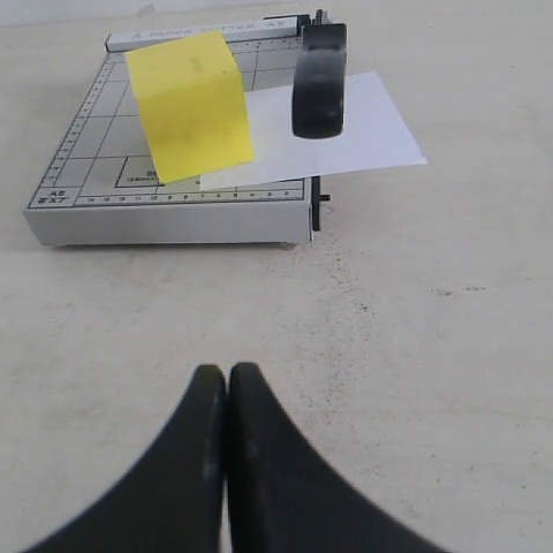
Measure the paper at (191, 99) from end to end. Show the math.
Actual size ≈ 8.1 cm
Edge pixels: (175, 40), (211, 171)
Size in pixels = √((211 - 175)² + (171 - 40)²) = 136 px
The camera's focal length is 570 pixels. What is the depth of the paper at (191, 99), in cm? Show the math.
Distance = focal length · actual size / size in pixels = 570 · 8.1 / 136 = 33.9 cm
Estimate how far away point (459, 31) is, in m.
0.506
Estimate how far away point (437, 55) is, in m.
0.482
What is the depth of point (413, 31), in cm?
51.8
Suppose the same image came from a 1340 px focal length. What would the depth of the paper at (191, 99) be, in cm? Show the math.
Distance = focal length · actual size / size in pixels = 1340 · 8.1 / 136 = 79.8 cm
